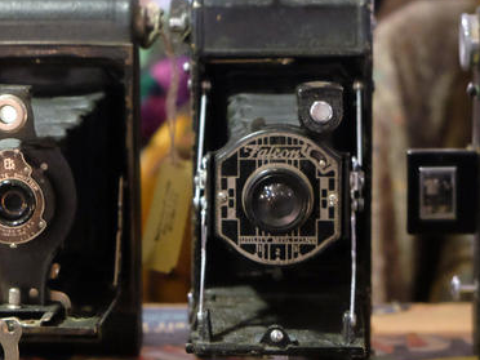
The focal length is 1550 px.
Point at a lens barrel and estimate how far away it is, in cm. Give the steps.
Pixel: (278, 199)
Opposite edges: (244, 204), (311, 194)
Span in the image = √((311 − 244)² + (204 − 194)²) = 68 px
Actual span ≈ 3.0 cm
Depth = focal length × actual span / span in the image = 1550 × 3.0 / 68 = 68.4 cm
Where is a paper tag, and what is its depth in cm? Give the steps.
Pixel: (168, 216)
Opposite edges: (158, 271), (178, 158)
Span in the image = √((178 − 158)² + (271 − 158)²) = 115 px
Actual span ≈ 5.8 cm
Depth = focal length × actual span / span in the image = 1550 × 5.8 / 115 = 78.2 cm
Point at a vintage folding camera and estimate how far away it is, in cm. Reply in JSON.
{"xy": [280, 169], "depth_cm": 68.1}
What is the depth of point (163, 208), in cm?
78.6
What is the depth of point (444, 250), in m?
1.003
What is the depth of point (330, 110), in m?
0.693
